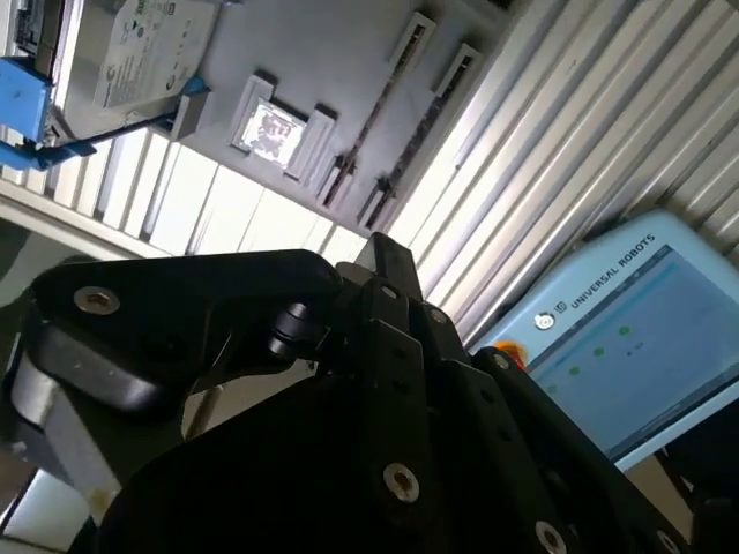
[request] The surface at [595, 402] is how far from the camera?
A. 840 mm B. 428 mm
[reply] B.
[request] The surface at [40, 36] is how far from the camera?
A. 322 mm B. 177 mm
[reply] B.
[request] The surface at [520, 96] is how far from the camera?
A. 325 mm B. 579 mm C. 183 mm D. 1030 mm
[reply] A.
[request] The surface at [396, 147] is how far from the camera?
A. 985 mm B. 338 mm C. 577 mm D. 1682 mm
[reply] B.
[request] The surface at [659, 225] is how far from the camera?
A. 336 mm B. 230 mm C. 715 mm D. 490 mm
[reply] A.
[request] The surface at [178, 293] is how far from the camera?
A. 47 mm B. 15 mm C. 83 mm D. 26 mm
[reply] C.
